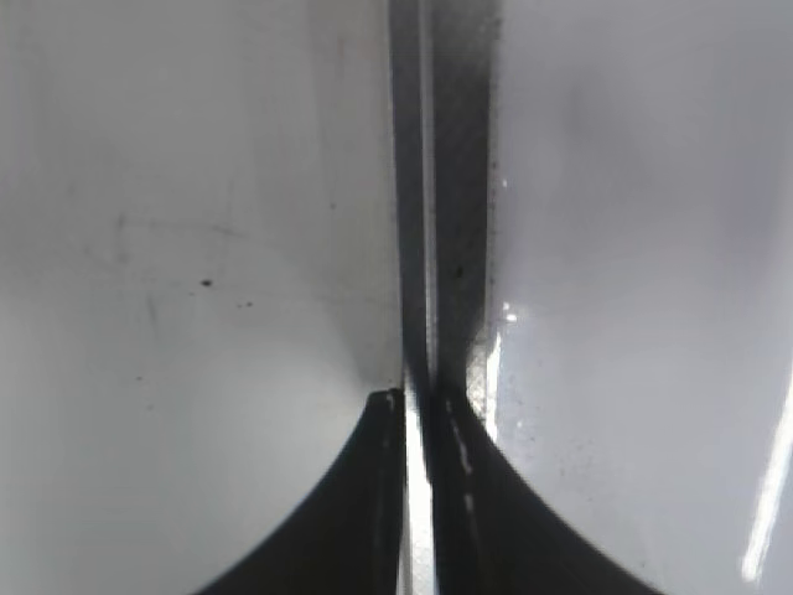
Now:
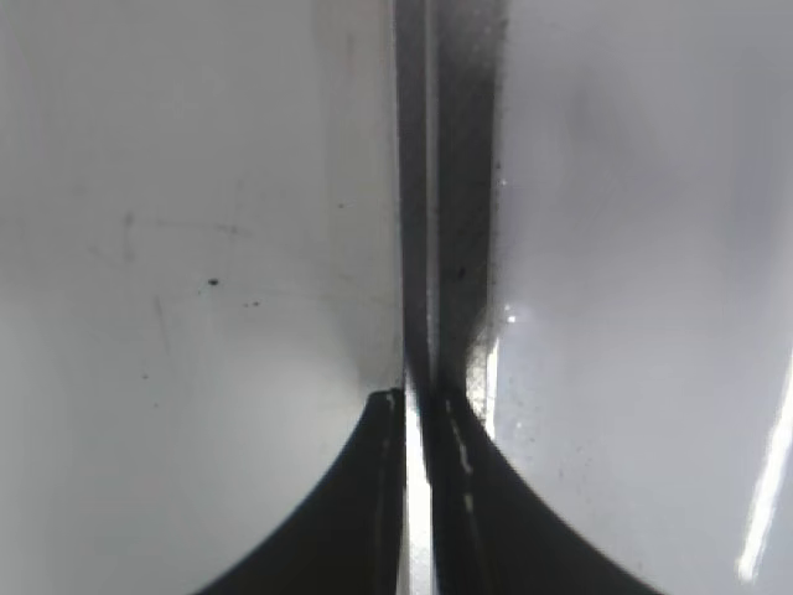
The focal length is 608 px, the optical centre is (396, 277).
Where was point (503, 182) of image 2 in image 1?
[500, 182]
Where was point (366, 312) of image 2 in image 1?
[364, 312]
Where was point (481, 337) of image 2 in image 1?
[480, 336]
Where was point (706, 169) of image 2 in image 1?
[705, 168]
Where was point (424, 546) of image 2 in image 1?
[426, 546]
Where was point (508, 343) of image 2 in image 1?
[508, 342]
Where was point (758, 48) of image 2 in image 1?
[756, 47]
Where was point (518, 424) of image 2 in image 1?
[519, 423]
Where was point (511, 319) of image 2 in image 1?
[510, 317]
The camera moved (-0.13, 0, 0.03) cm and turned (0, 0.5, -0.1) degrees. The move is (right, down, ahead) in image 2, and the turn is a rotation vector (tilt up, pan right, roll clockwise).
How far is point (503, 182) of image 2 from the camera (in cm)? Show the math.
Match in image 1: (500, 182)
Lens distortion: small
Corrected for the turn = (500, 182) rotated by (0, -0.5, 0.1) degrees = (495, 182)
Disparity in x = 495 - 503 = -8 px, too small to triangulate
Depth by eye: about 10.7 cm
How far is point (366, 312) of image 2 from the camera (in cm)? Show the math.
Match in image 1: (364, 312)
Lens distortion: small
Corrected for the turn = (364, 312) rotated by (0, -0.5, 0.1) degrees = (359, 312)
Disparity in x = 359 - 366 = -7 px, too small to triangulate
Depth by eye: about 11.6 cm
